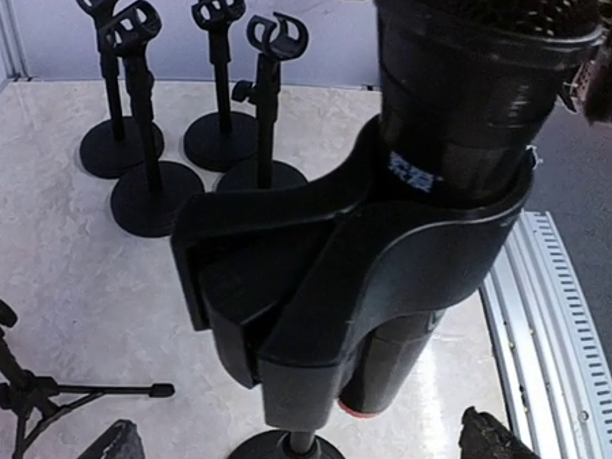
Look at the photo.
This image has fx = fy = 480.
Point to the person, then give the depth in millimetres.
I'd need a view that shows the person, and this one doesn't.
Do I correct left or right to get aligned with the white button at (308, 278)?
I can't spot any white button.
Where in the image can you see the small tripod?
(25, 389)
